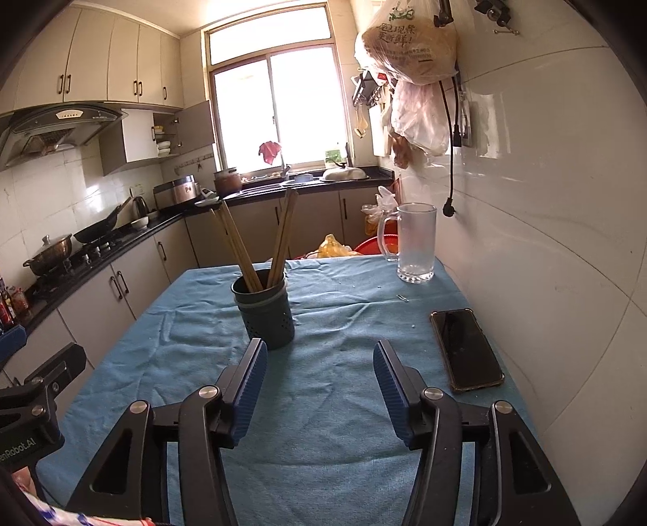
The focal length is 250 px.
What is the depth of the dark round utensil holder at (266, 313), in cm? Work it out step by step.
Real size ≈ 7.2 cm
Edges: (241, 316), (289, 307)
Size in the image = √((289 − 241)² + (316 − 307)²) = 49 px
Depth = focal length × real size ÷ size in the image = 250 × 7.2 ÷ 49 = 36.7 cm
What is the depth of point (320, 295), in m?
0.489
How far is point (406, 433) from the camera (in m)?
0.066
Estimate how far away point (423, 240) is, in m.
0.450
